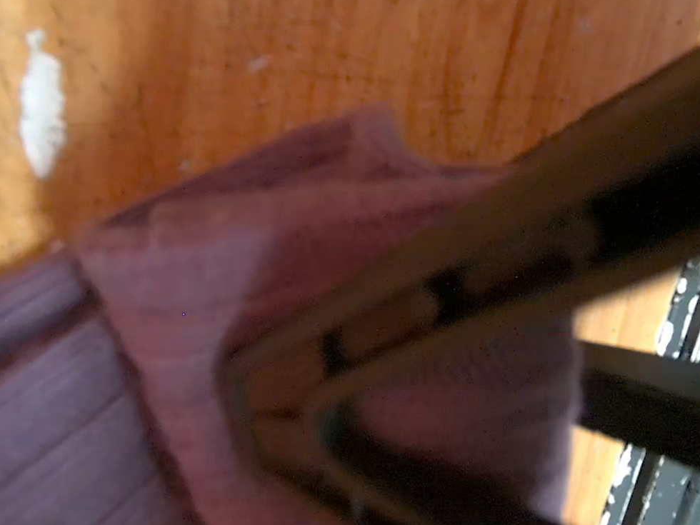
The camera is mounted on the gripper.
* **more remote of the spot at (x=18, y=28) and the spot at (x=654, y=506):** The spot at (x=654, y=506).
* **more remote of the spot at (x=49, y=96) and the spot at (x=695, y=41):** The spot at (x=695, y=41).
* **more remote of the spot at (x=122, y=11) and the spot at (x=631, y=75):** The spot at (x=631, y=75).
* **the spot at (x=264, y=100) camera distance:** 7.6 centimetres.
